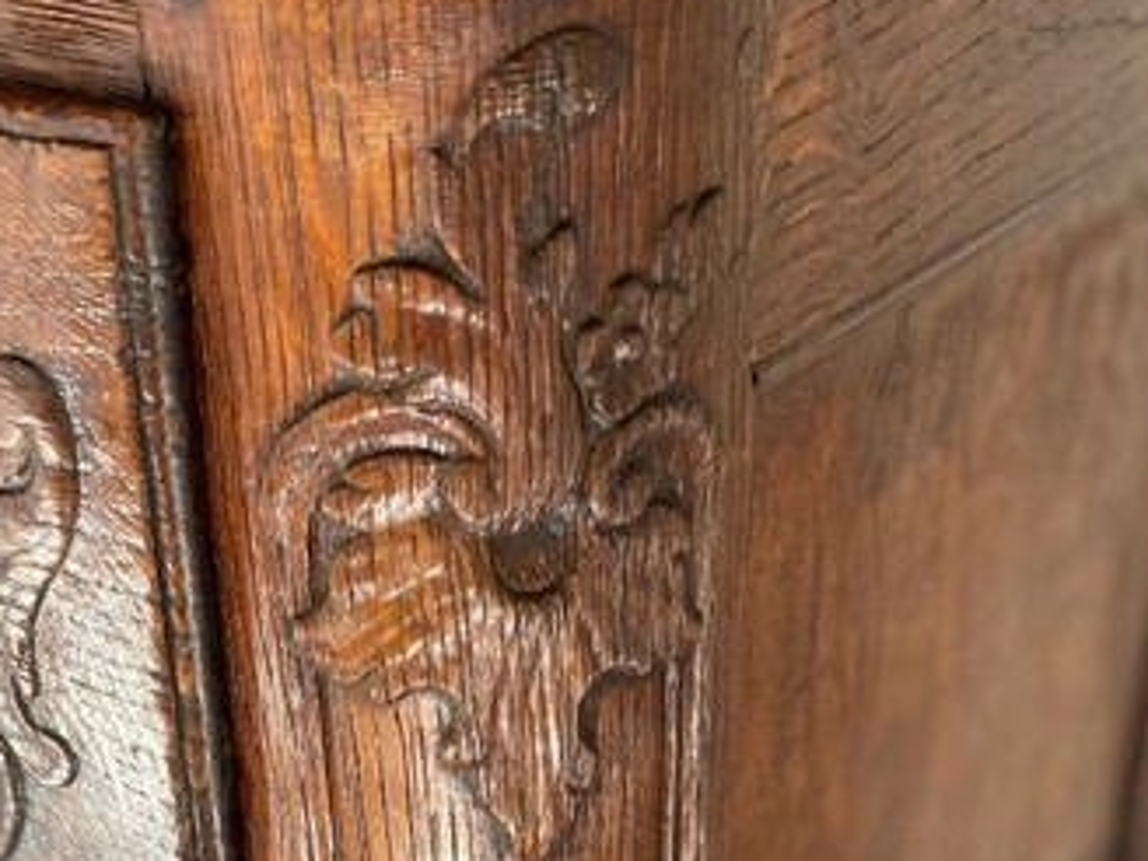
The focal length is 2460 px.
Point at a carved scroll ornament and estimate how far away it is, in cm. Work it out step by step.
Location: (519, 477)
Opposite edges: (498, 855), (547, 36)
Size in the image = sqrt((547 - 498)^2 + (855 - 36)^2) = 820 px
True size ≈ 15.5 cm
Depth = focal length * true size / size in the image = 2460 * 15.5 / 820 = 46.5 cm
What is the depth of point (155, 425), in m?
0.479
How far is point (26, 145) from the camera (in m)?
0.469
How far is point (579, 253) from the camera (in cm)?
44.7
